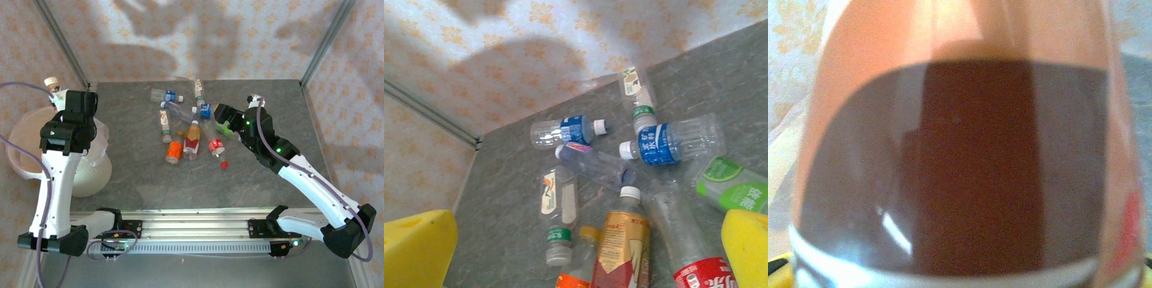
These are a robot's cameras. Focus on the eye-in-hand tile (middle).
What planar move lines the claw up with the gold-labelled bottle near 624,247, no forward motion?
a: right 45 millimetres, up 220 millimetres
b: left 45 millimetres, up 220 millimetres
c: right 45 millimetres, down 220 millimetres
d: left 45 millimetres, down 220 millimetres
c

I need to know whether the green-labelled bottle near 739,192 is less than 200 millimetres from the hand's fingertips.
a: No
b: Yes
a

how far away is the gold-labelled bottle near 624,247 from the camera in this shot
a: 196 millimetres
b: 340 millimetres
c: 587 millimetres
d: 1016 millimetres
b

